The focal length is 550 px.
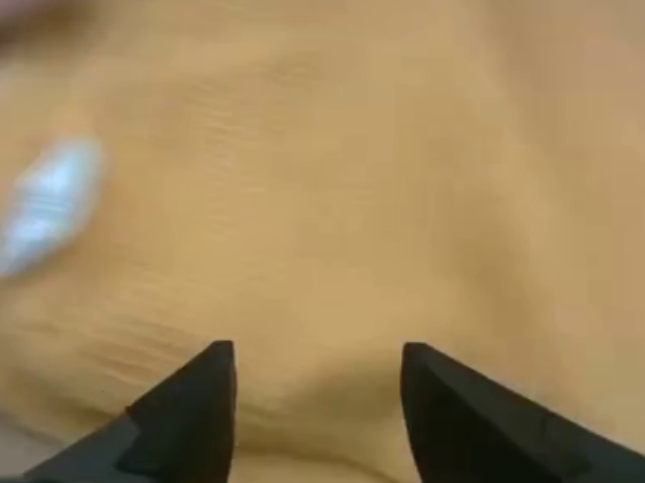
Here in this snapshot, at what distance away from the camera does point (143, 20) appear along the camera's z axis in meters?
0.222

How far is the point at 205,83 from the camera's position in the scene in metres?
0.216

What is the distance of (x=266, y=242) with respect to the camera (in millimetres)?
199

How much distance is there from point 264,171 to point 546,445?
158mm

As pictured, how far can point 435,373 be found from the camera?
0.296 ft

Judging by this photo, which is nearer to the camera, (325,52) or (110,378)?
(110,378)

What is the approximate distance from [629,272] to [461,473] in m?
0.161

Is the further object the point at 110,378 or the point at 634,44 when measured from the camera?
the point at 634,44

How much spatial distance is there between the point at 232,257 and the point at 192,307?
23 millimetres

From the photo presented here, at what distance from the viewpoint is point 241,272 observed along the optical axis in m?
0.194

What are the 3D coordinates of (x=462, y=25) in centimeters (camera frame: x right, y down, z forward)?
(5.7, -8.9, 23.6)

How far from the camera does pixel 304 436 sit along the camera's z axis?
0.576ft

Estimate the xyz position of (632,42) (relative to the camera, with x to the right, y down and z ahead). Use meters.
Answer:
(0.127, -0.082, 0.242)

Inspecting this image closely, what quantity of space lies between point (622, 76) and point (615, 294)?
0.092m

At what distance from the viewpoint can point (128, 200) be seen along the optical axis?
0.651 ft

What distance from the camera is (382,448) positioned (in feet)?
0.585

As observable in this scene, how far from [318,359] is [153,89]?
12.3 cm

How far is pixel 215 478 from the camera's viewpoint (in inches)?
3.27

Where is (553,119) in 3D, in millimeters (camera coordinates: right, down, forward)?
(90, -48, 226)

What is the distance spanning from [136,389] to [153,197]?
71mm

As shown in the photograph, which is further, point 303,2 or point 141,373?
point 303,2
